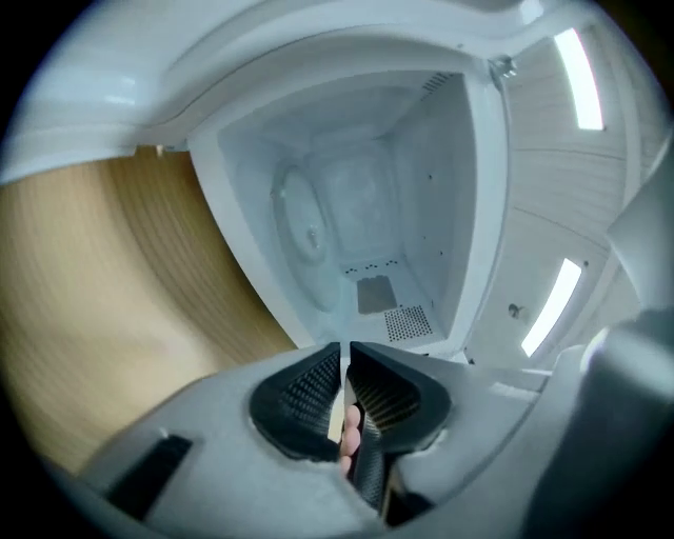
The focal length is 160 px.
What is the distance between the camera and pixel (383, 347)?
about 0.094 meters
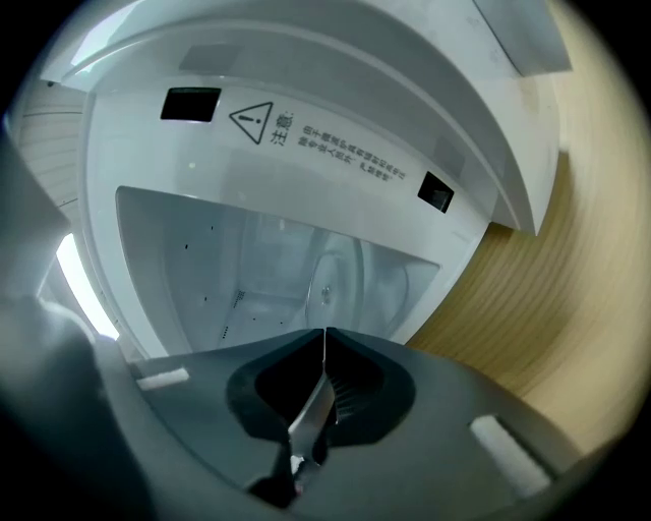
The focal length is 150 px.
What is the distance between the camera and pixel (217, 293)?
about 0.254 meters
